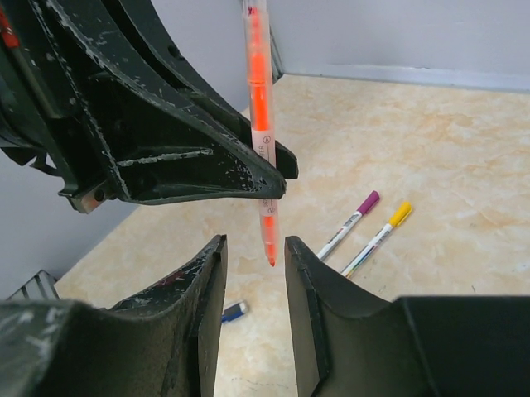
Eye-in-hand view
To grab the purple-capped pen at (373, 198) from the side while staying clear of the orange pen at (258, 61), approach from its right or left side, camera's view?
right

Looking through the camera, which side of the orange pen at (258, 61) does the yellow-capped pen at (400, 215) not sit on, left or right?
left

Which side of the yellow-capped pen at (400, 215) do I nudge, right or left, so it ends up closer to the middle of the image?
right

Does the purple-capped pen at (373, 198) appear somewhere other than left of the photo's centre?
yes

If the only one of the yellow-capped pen at (400, 215) and the orange pen at (258, 61) left unmoved is the one nearest the lens, is the yellow-capped pen at (400, 215) left unmoved?
no

